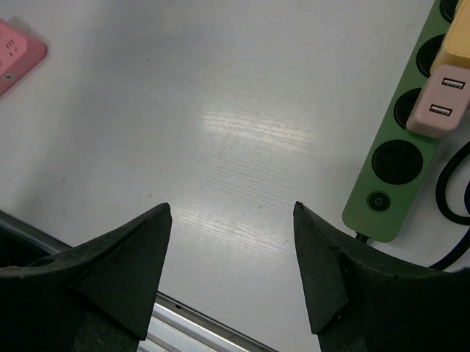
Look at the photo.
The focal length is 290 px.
Relative to the green power strip at column 400, row 154, is steering to the right a move away from or toward it?
=> toward
If a tool sits on the right side of the green power strip at column 400, row 154 in the camera's view and pushes it sideways, will the green power strip at column 400, row 154 move away from the gripper?
=> no
If you convert top-origin pixel y to y-up coordinates using y' = height - y, which has the larger y', the green power strip at column 400, row 154 or the yellow plug at column 454, row 53?
=> the yellow plug
